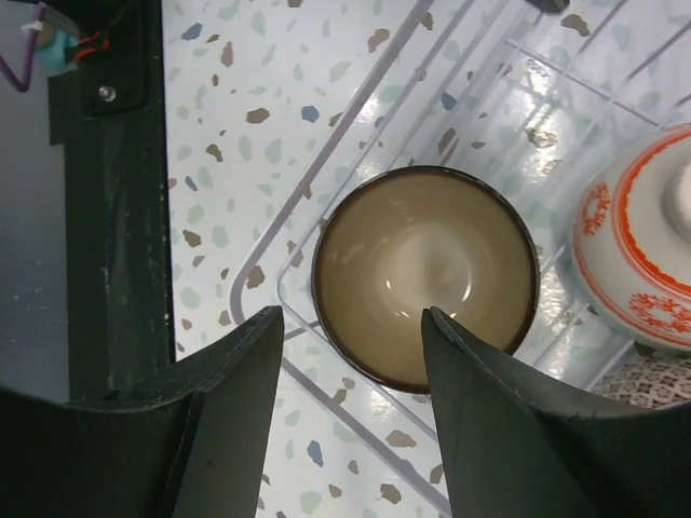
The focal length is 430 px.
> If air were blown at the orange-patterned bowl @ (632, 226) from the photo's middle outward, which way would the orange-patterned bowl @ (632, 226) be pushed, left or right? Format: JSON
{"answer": "right"}
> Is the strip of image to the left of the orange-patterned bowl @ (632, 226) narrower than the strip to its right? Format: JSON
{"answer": "no"}
